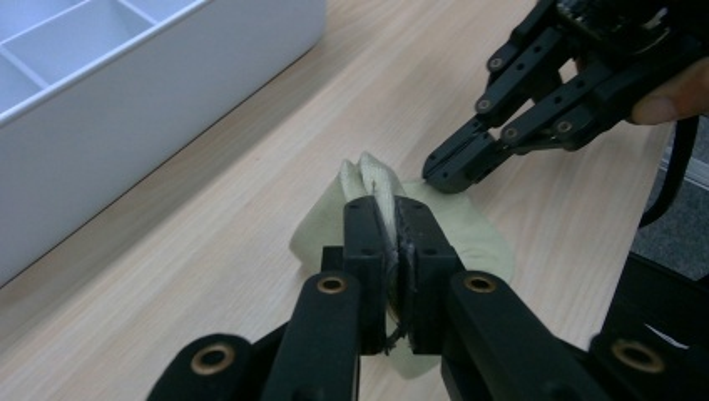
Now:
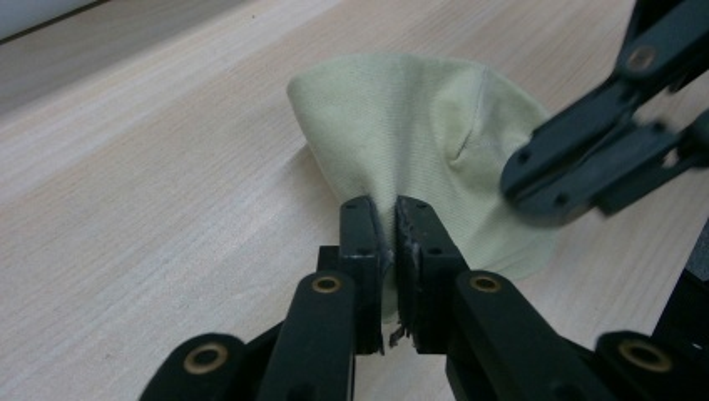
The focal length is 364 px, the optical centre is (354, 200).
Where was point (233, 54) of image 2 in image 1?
[248, 191]
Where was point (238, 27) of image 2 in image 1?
[248, 169]
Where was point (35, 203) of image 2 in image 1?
[133, 331]
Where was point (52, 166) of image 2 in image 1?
[139, 302]
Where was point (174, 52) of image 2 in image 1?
[207, 199]
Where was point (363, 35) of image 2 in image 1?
[340, 155]
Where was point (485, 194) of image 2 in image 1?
hidden
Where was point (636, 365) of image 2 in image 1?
on the gripper
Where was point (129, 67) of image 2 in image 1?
[178, 217]
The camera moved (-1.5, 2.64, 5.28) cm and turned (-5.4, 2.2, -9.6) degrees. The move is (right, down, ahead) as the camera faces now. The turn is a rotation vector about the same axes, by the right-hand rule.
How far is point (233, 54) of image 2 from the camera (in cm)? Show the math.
In image 1: (248, 191)
Lens distortion: small
Without the rotation = (248, 191) rotated by (5.4, -2.2, 9.6) degrees = (238, 137)
Shift in y = 137 - 54 = 83 px
Pixels from centre = 137 - 200 = -63 px
Depth = (focal length · move down - pixels from centre · move ahead) / shift = (364 · 2.64 - (-63) · 5.28) / 83 = (960.96 - (-332.64)) / 83 = 1293.6 / 83 = 15.6 cm
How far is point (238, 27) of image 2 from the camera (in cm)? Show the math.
In image 1: (248, 169)
Lens distortion: small
Without the rotation = (248, 169) rotated by (5.4, -2.2, 9.6) degrees = (241, 115)
Shift in y = 115 - 27 = 88 px
Pixels from centre = 115 - 200 = -85 px
Depth = (focal length · move down - pixels from centre · move ahead) / shift = (364 · 2.64 - (-85) · 5.28) / 88 = (960.96 - (-448.8)) / 88 = 1409.76 / 88 = 16.0 cm
